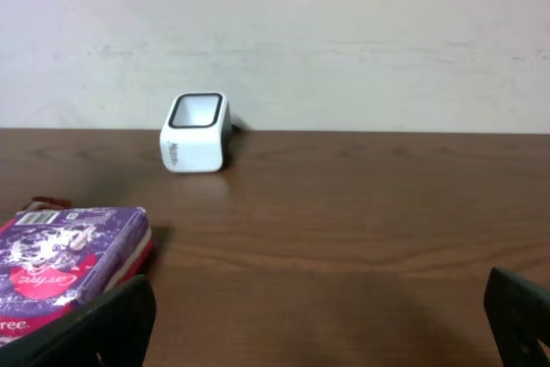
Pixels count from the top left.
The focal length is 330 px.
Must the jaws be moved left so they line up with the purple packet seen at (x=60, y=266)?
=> Yes.
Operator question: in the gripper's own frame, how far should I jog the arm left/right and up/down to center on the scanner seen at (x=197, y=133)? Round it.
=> Left: 17 cm, then down: 6 cm.
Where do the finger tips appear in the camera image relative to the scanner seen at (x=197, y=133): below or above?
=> Below.
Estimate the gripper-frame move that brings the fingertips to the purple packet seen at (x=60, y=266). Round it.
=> Left: 20 cm, then down: 9 cm, then forward: 13 cm.
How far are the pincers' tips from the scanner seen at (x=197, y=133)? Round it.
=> 42 cm.
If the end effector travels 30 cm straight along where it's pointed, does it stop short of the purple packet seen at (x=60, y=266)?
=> No.
